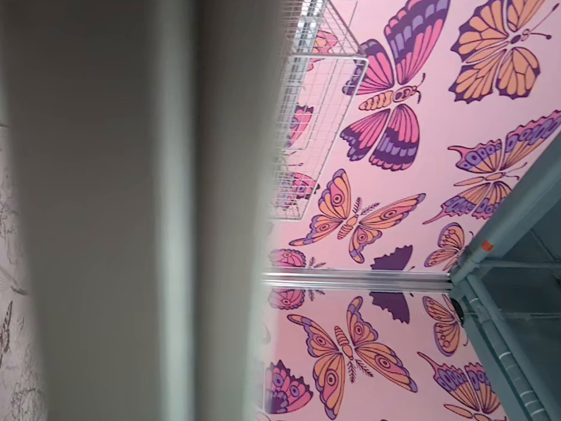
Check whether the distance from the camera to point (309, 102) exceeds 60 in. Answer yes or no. No.
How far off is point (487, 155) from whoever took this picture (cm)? 89.7 cm.
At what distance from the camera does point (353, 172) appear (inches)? 33.4 in.
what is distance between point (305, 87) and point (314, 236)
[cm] 38.0 cm.
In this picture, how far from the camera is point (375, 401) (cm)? 94.6 cm.
